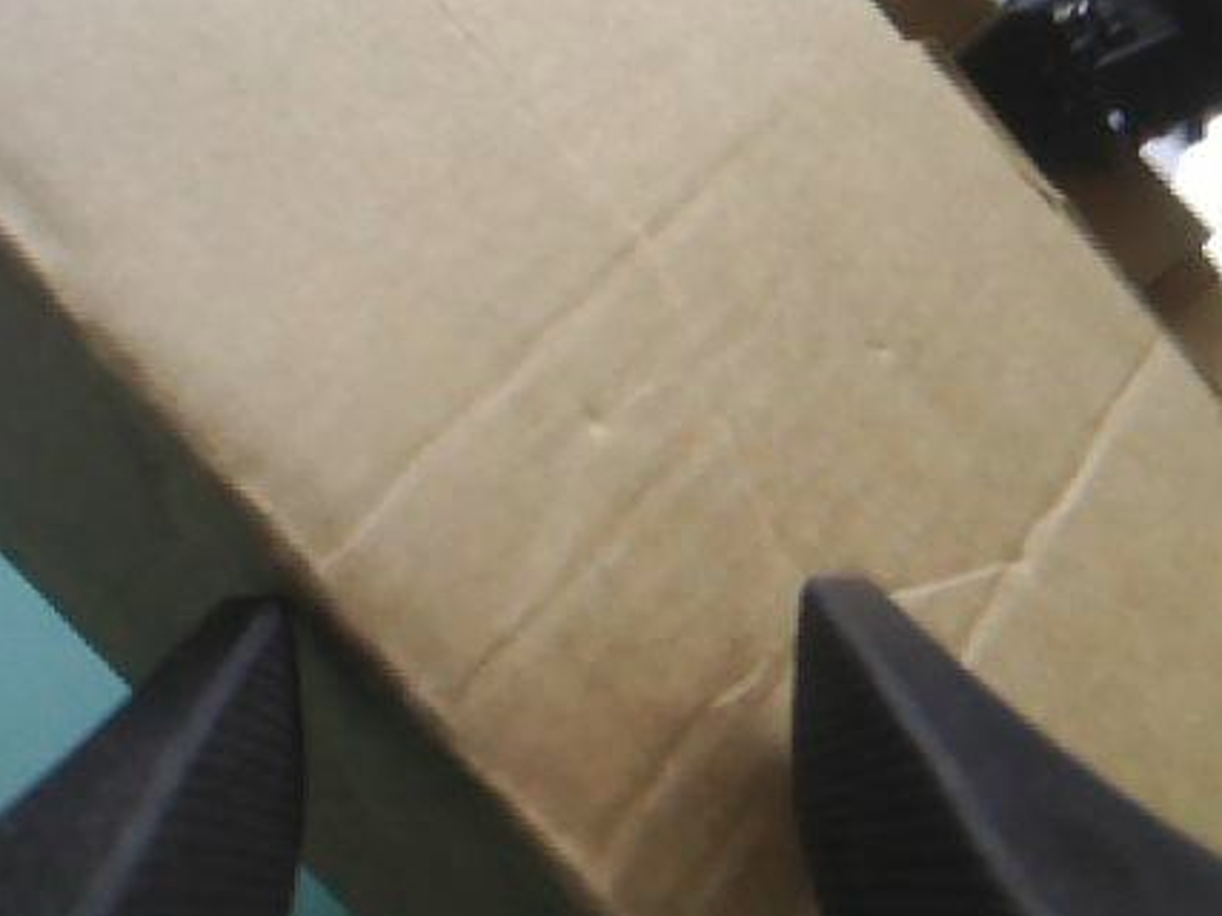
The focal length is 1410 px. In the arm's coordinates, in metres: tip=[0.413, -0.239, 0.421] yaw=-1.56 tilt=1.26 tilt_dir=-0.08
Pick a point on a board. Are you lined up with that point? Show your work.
Board: pixel (576, 359)
Where the gripper would land if lowered vertically: (551, 689)
Error right in the image: about 0.001 m
Error up in the image: about 0.030 m
Image right, in the arm's axes = (cos(yaw), sin(yaw)) = (cos(-1.56), sin(-1.56)) = (0.011, -1.000)
Image up, in the arm's axes = (-sin(yaw), cos(yaw)) = (1.000, 0.011)
Move = error right * image right + error up * image up = 0.001 * (0.011, -1.000) + 0.030 * (1.000, 0.011) = (0.030, -0.001) m
Goal = tip + move = (0.413, -0.239) + (0.030, -0.001) = (0.443, -0.240) m
Distance to move = sqrt(0.030^2 + (-0.001)^2) = 0.030 m
Lined up (within 0.02 m)? 0.030 >= 0.02, so no
